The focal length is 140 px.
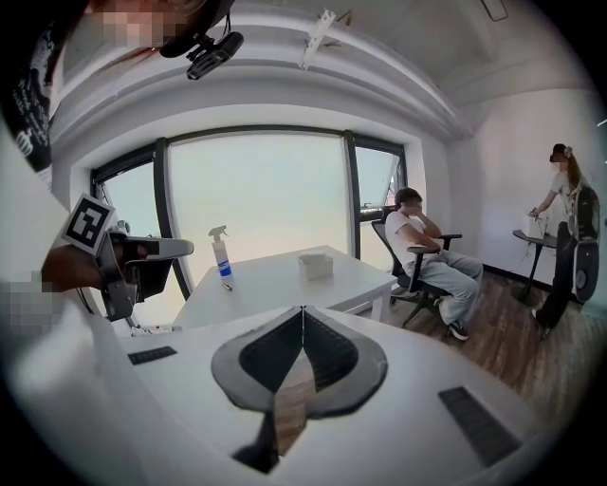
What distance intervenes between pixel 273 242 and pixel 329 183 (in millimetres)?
759

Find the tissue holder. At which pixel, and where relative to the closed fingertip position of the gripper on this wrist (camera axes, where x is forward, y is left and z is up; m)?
(315,265), offset (0.443, -0.050, -0.047)

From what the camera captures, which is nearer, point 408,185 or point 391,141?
point 391,141

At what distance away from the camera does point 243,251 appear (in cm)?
116.7

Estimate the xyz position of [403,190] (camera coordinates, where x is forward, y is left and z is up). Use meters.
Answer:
(1.137, -0.920, 0.456)

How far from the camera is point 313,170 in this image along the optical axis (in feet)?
4.062

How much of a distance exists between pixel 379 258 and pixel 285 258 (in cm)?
137.3

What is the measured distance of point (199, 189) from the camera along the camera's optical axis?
97.4 centimetres

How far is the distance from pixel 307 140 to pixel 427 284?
154.8 centimetres

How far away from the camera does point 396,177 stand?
1.645 meters

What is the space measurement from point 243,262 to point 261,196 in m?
0.592

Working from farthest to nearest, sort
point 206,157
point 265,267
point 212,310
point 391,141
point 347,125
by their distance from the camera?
point 391,141, point 347,125, point 206,157, point 265,267, point 212,310

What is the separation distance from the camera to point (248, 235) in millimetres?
1159

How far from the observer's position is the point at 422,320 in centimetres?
98.7

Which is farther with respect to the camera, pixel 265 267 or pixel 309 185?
pixel 309 185

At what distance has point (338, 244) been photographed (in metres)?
1.445

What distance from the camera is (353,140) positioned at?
3.973 ft

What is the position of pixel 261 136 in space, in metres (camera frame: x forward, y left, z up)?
(1.046, 0.365, 0.883)
